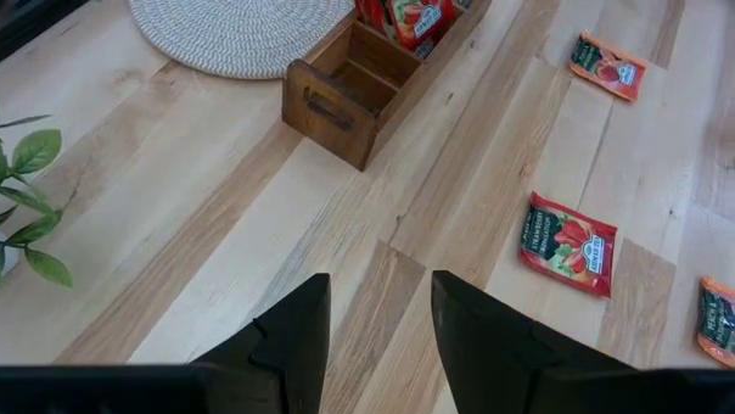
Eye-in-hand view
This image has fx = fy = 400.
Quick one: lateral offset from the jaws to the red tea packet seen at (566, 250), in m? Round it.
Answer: right by 0.16 m
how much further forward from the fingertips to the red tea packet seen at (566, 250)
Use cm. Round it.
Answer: ~18 cm
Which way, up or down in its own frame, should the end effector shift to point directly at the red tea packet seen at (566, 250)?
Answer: down
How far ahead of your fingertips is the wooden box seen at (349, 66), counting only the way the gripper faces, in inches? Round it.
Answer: ~10 in
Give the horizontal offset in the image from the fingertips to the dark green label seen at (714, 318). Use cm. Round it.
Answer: right by 27 cm
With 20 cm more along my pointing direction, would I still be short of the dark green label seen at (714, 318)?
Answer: no
